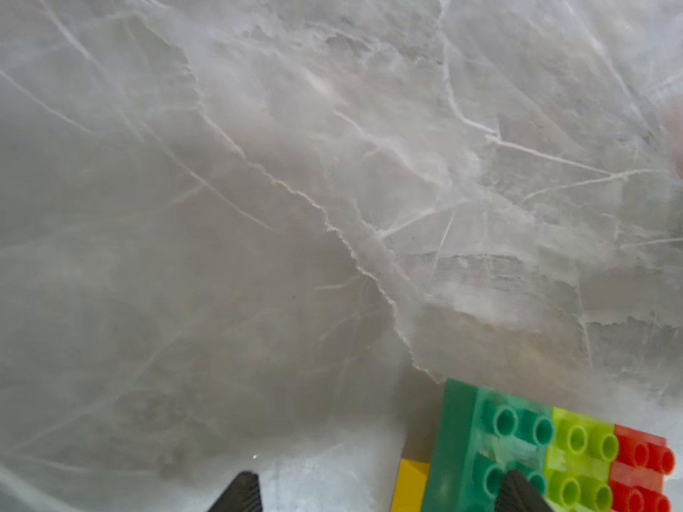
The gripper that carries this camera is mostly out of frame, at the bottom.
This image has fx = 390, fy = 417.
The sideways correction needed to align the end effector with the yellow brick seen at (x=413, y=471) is 1.3 centimeters to the right.
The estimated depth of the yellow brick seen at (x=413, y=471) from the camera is 14.1 centimeters.
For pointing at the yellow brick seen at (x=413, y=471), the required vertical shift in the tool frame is down.
